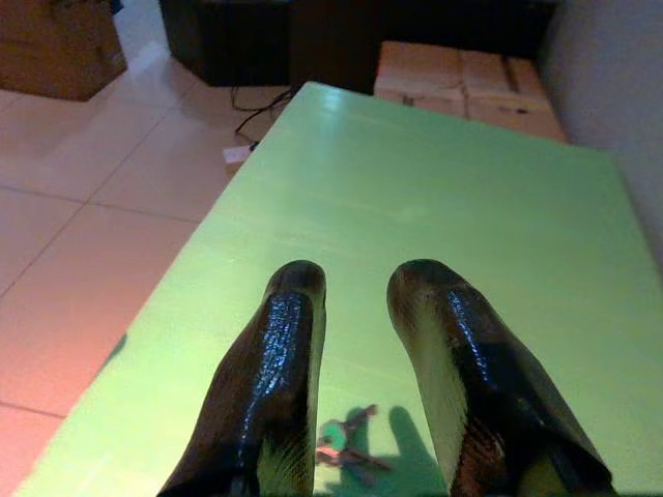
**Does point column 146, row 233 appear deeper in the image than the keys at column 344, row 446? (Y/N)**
Y.

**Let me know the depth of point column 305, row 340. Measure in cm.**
6.7 centimetres.

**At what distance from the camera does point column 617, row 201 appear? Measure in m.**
0.480 metres.

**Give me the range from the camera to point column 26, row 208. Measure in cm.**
98.4 centimetres.

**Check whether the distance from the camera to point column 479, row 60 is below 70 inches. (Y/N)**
Y.

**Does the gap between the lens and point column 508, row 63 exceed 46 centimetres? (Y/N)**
Y.

